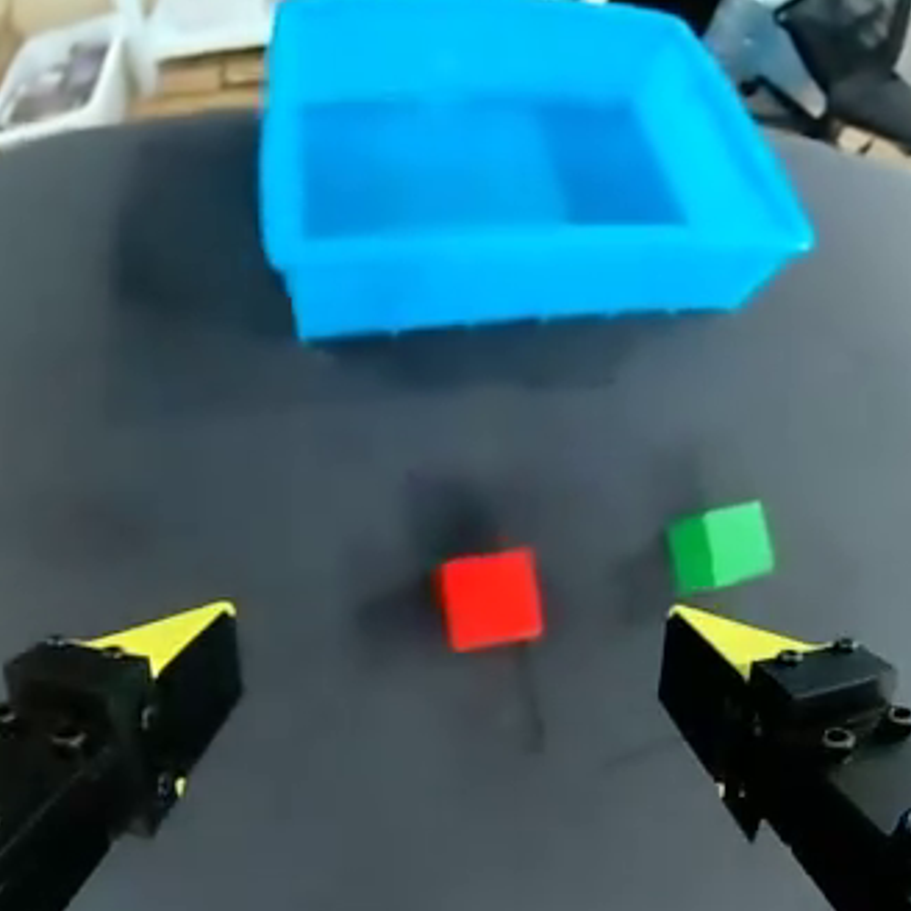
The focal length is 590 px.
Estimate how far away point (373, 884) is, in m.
0.167
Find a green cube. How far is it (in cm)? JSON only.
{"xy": [723, 542], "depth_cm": 20.8}
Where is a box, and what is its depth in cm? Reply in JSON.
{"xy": [509, 187], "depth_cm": 29.0}
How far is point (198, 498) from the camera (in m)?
0.213
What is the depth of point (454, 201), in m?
0.281
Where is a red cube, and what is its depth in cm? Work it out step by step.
Position in the image: (487, 598)
Opposite edges: (440, 608), (539, 593)
Apparent size = √((539 − 440)² + (608 − 593)²) = 100 px
Actual size ≈ 3.4 cm
Depth = focal length × actual size ÷ apparent size = 590 × 3.4 ÷ 100 = 20.1 cm
